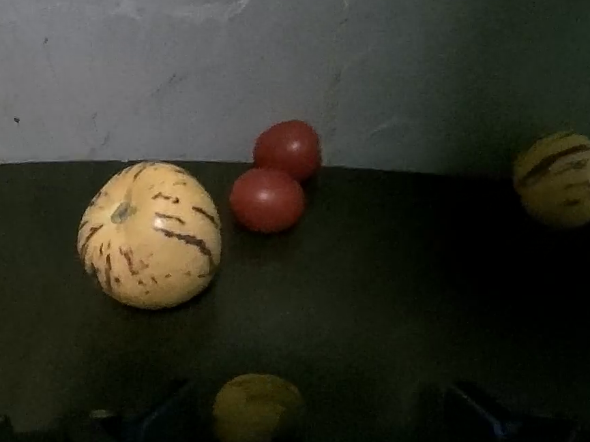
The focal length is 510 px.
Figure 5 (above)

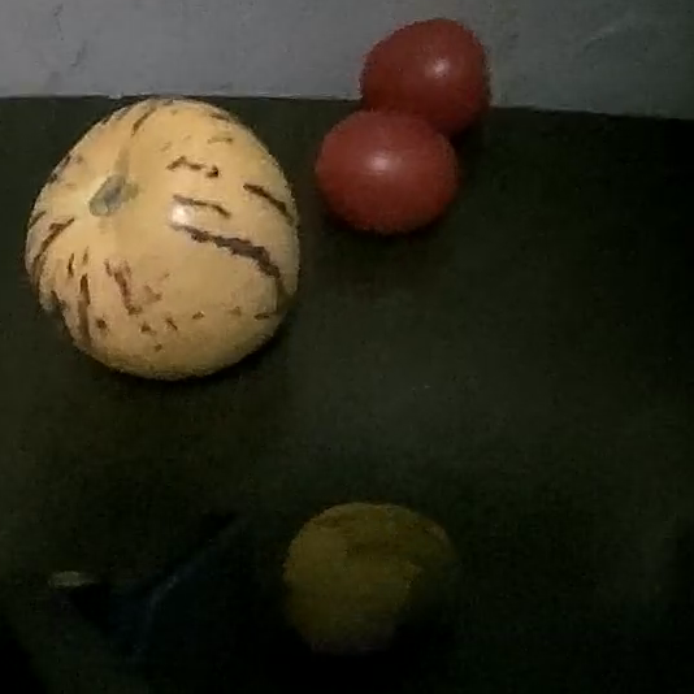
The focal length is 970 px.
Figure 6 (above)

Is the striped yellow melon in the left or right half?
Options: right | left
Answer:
left
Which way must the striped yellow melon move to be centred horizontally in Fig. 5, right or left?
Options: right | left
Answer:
right
